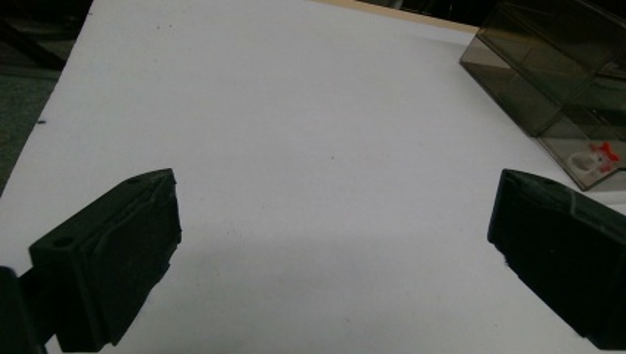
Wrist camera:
camera distance point (476, 86) minus point (579, 30) (millimeters) = 86
point (372, 335) vs point (155, 230) nearer camera = point (155, 230)
est. distance point (396, 207) to point (476, 86) (millimeters) = 234
additional distance point (396, 207) beyond point (523, 211) (millimeters) = 118
point (362, 244) z distance from camera (millimeters) = 174
